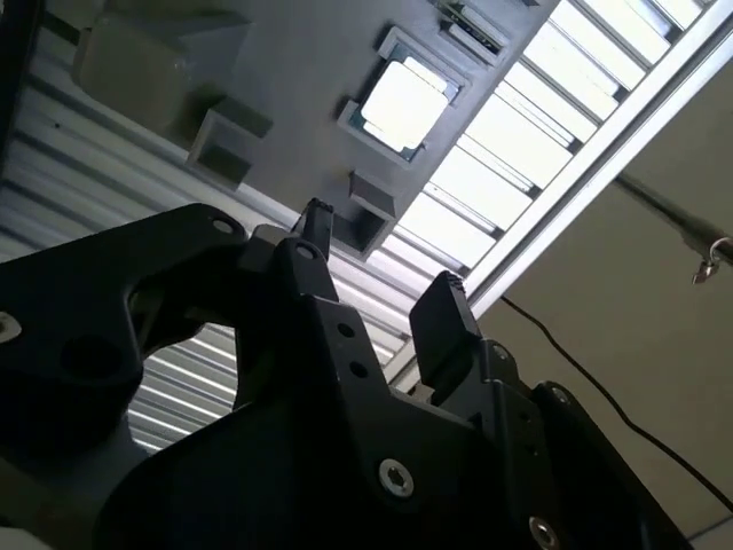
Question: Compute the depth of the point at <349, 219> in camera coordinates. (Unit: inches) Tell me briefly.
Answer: The camera is 12.9 inches from the point at <349, 219>.

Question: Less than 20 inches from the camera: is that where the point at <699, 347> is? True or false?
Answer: false

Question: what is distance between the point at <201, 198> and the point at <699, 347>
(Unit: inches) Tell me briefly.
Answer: Roughly 62.9 inches.

